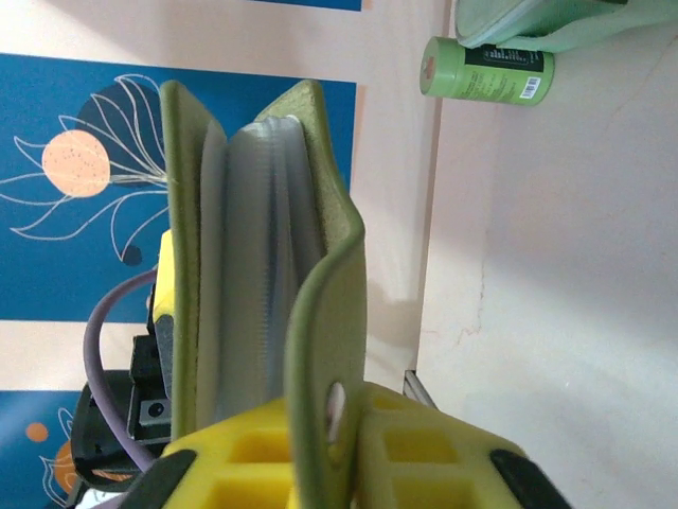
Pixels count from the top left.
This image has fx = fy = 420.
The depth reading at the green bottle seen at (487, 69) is 352 mm.
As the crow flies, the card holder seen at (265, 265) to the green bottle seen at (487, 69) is 325 mm.
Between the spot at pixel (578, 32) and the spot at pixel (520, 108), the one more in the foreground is the spot at pixel (578, 32).
